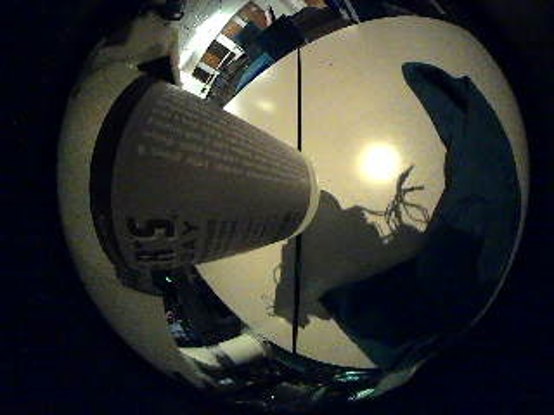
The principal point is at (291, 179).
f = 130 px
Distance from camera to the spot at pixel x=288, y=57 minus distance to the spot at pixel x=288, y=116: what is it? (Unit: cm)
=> About 9.6 cm
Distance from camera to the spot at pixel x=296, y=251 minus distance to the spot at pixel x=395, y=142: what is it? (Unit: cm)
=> About 4.6 cm
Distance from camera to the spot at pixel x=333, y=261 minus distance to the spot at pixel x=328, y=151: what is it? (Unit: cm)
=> About -4.8 cm
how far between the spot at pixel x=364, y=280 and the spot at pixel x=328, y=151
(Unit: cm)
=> About 18.3 cm
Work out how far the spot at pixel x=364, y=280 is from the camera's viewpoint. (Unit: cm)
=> About 10.9 cm
